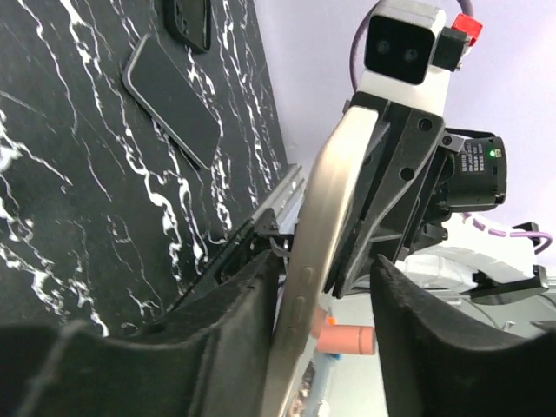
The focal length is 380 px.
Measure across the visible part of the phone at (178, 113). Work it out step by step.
Actual size: about 15.2 cm
Endpoints: (132, 53), (213, 159)
Apparent size = sqrt((213 - 132)^2 + (159 - 53)^2) = 133 px
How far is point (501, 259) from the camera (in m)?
0.448
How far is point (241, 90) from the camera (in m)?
0.566
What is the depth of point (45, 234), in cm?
26.1
